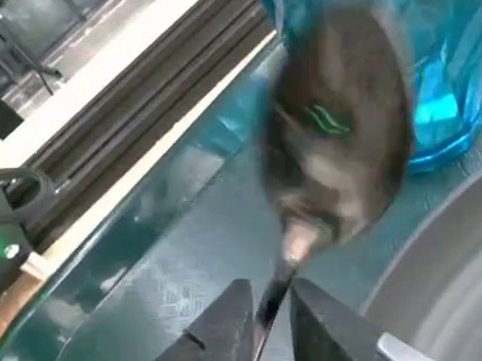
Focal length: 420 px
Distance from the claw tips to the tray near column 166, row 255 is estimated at 0.096m.
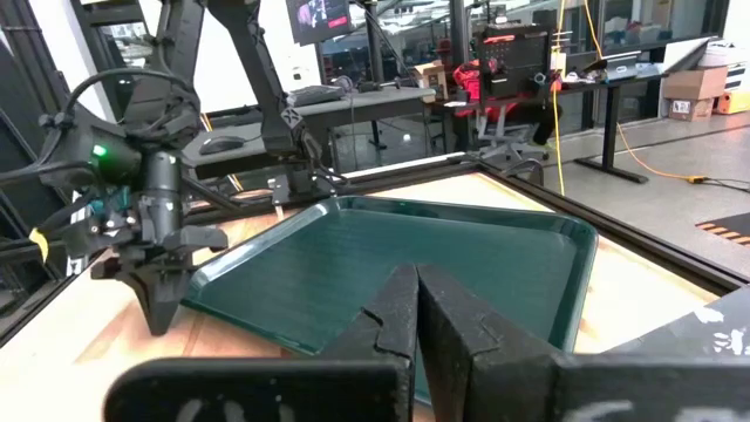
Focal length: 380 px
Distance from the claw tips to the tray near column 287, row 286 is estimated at 0.385m.
